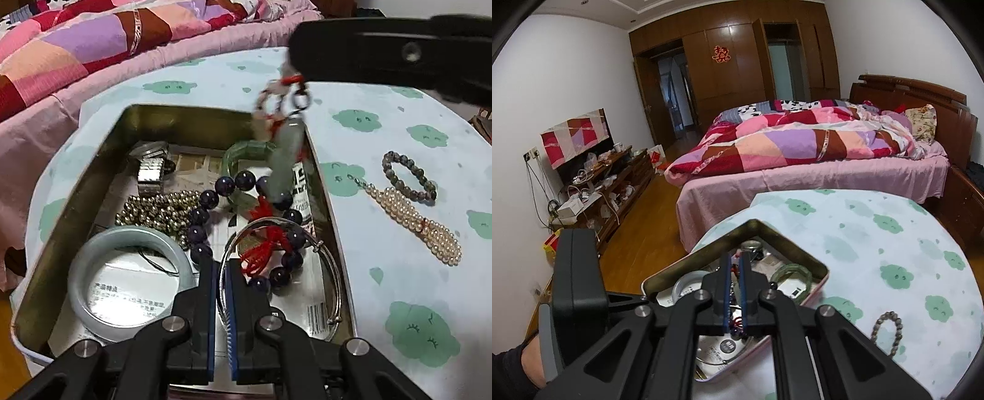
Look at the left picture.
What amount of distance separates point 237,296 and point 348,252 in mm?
129

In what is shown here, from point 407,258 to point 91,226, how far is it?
0.239m

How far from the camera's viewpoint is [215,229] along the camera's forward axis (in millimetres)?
195

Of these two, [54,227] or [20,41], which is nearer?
[54,227]

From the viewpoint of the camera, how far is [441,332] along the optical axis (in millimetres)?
153

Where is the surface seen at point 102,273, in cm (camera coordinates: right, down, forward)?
(-8.7, 4.6, 15.5)

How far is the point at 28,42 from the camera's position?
1.912 feet

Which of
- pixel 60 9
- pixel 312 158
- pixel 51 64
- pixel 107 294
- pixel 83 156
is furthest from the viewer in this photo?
pixel 60 9

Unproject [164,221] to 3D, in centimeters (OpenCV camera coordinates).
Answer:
(-5.3, 1.4, 17.9)

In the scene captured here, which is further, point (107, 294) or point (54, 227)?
point (107, 294)

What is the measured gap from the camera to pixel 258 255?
0.167m

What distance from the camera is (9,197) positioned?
567mm

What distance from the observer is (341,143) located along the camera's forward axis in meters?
0.288

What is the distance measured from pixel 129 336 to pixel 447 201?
0.303m

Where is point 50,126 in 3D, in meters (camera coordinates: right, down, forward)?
(-0.509, -0.193, 0.595)

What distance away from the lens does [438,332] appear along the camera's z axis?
0.503ft

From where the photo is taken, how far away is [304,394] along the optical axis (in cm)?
5.3

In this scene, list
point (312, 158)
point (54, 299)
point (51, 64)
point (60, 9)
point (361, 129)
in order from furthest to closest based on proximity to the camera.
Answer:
point (60, 9)
point (51, 64)
point (361, 129)
point (312, 158)
point (54, 299)

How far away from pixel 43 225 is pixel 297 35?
8.34 inches

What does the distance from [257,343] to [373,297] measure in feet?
0.434

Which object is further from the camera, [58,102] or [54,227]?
[58,102]

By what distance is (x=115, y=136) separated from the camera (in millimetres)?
196

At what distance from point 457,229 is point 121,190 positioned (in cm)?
30.9
